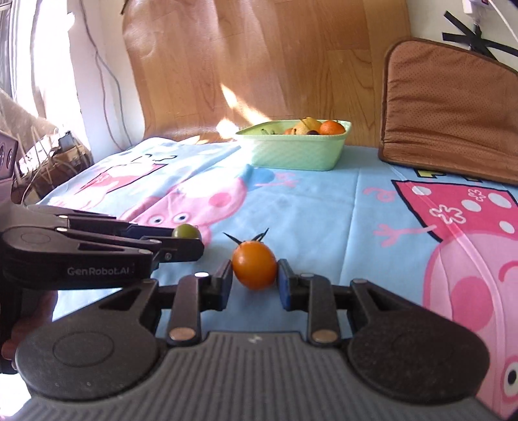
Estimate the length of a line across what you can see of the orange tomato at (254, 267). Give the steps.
True size ≈ 2.9 cm
Opposite edges: (250, 241), (258, 289)
Size in the image = √((258 - 250)² + (289 - 241)²) = 49 px
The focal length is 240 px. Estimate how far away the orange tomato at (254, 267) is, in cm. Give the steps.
Distance = focal length × true size / size in the image = 240 × 2.9 / 49 = 14.2 cm
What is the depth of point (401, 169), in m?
0.308
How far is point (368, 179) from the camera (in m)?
0.287
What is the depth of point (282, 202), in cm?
26.4
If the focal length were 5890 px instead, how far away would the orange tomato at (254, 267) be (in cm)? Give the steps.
Distance = focal length × true size / size in the image = 5890 × 2.9 / 49 = 348.6 cm
